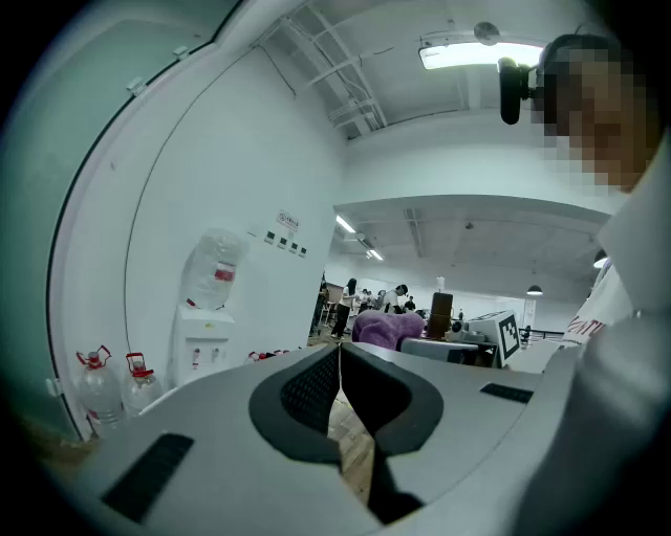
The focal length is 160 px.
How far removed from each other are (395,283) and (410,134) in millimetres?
4300

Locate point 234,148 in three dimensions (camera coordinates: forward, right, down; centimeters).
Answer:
(82.2, -69.8, -82.6)

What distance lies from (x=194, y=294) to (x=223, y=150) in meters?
0.926

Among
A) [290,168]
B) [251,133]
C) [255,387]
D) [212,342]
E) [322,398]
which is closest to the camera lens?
[255,387]

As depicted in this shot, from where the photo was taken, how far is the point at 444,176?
3.808 ft

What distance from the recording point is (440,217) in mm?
3119

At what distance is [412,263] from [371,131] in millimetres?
4284

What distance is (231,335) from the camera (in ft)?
2.421

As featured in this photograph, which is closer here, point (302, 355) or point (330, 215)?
point (302, 355)

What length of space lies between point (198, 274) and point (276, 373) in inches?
34.56

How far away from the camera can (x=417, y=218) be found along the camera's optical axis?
3.442 meters

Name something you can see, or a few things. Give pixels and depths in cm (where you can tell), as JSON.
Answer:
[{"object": "purple cloth", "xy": [385, 327]}, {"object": "dispenser", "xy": [202, 338], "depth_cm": 61.3}]

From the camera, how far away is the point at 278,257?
1.274 m

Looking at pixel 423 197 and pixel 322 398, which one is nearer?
pixel 322 398

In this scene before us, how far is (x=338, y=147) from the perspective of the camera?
173.5cm

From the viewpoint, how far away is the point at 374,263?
16.275 ft

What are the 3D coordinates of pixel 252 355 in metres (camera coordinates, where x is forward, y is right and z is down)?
(1.087, -0.670, 0.704)

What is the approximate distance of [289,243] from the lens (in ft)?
4.446
